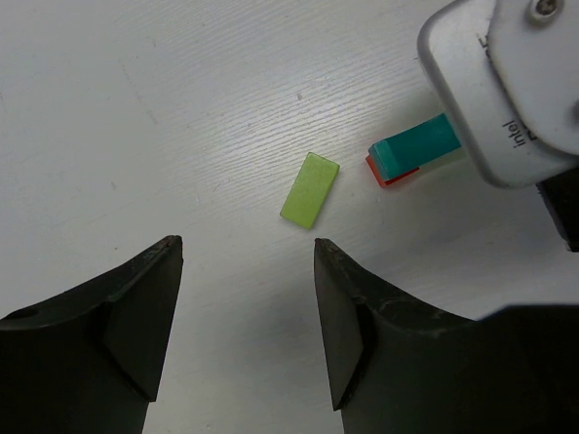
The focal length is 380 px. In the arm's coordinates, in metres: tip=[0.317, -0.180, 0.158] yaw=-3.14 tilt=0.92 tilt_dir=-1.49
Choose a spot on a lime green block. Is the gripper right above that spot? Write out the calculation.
Lime green block: pixel (318, 173)
Where the gripper would land: (275, 231)
Offset right in the image ≈ 0.032 m
Offset up in the image ≈ 0.042 m
Image right, in the arm's axes = (cos(yaw), sin(yaw)) = (cos(-3.14), sin(-3.14)) = (-1.000, -0.002)
Image up, in the arm's axes = (-sin(yaw), cos(yaw)) = (0.002, -1.000)
Move = offset right * image right + offset up * image up = 0.032 * (-1.000, -0.002) + 0.042 * (0.002, -1.000) = (-0.032, -0.042) m
Goal = tip + move = (0.317, -0.180) + (-0.032, -0.042) = (0.285, -0.222) m
Length of the move = sqrt((-0.032)^2 + (-0.042)^2) = 0.053 m
Lined up (within 0.02 m)? 0.053 >= 0.02, so no
